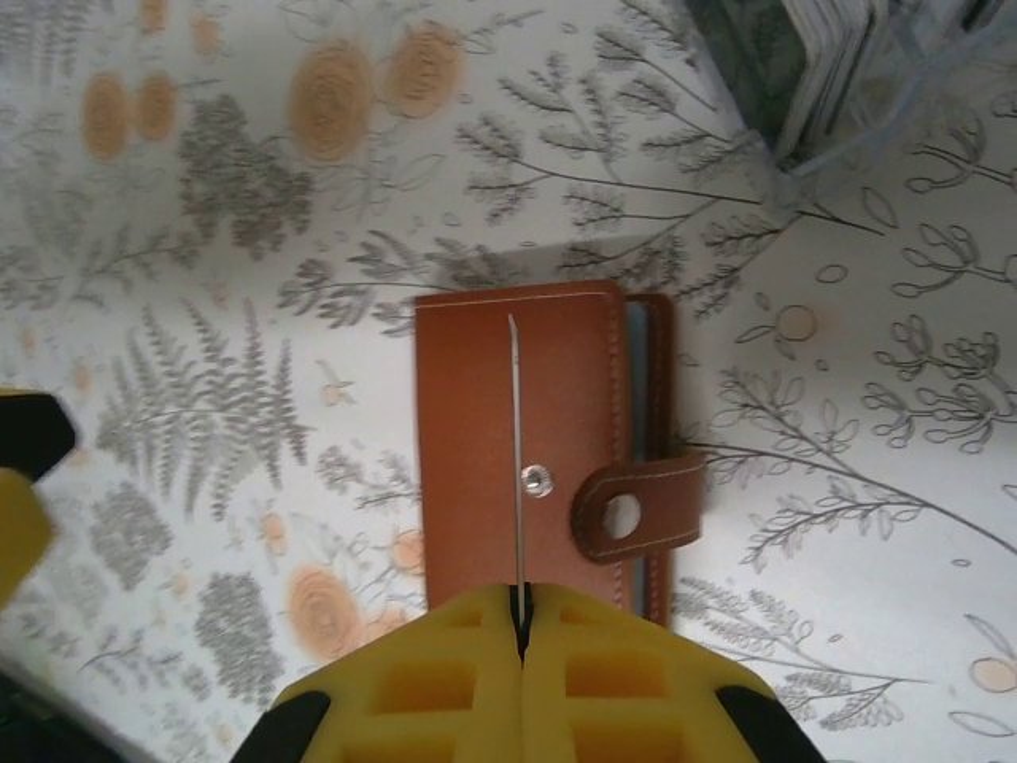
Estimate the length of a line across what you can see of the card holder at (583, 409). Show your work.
Real span: about 7.3 cm
Edge pixels: (421, 456), (668, 452)
Span in the image = sqrt((668 - 421)^2 + (456 - 452)^2) = 247 px
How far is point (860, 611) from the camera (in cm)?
14.9
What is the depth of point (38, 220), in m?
0.330
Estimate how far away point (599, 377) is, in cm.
15.5
